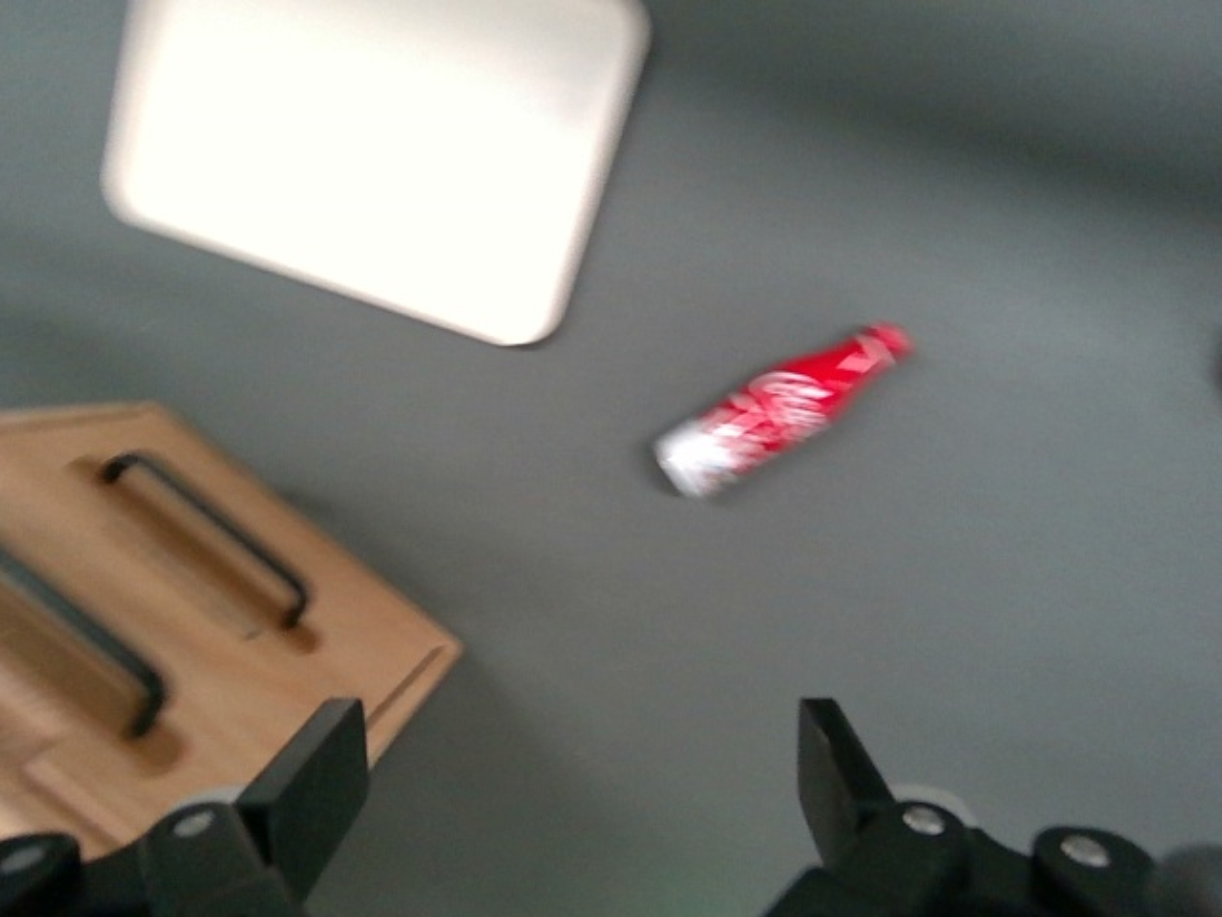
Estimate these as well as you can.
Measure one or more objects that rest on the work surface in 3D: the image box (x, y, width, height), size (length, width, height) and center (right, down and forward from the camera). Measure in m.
1. red soda bottle: [655, 323, 258, 174], [0.203, 0.057, 0.047], [0.130, -0.042, 0.552] m

